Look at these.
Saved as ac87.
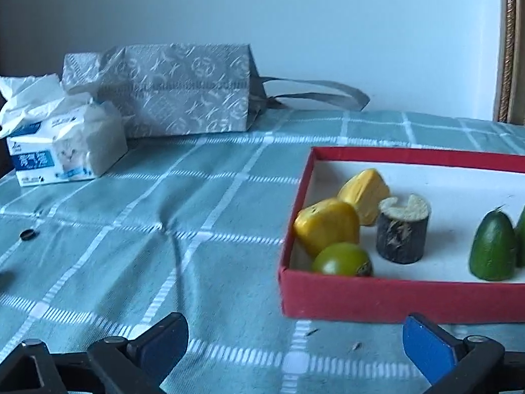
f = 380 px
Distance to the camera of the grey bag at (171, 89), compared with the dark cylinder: farther.
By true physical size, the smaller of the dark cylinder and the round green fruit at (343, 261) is the round green fruit.
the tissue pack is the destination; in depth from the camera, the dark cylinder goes farther
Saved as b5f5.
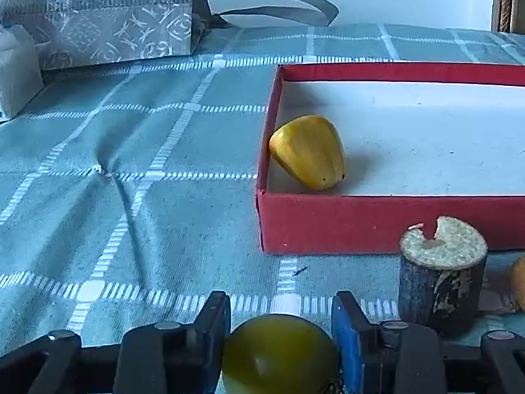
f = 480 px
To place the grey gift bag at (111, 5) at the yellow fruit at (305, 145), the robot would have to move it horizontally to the right in the image.
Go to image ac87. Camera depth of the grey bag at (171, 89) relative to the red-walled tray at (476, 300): farther.
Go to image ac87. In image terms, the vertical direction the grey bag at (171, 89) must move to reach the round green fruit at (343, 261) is down.
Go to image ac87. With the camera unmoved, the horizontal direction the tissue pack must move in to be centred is right.
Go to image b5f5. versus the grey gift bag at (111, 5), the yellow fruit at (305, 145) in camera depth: closer
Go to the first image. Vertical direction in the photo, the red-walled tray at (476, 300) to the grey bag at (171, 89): up.
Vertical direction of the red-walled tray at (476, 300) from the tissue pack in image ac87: down
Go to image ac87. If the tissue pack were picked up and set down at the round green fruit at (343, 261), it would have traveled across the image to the right.
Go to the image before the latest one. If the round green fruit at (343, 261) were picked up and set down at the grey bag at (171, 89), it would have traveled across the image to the left.
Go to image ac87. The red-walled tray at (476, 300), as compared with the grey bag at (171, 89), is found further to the right in the image.
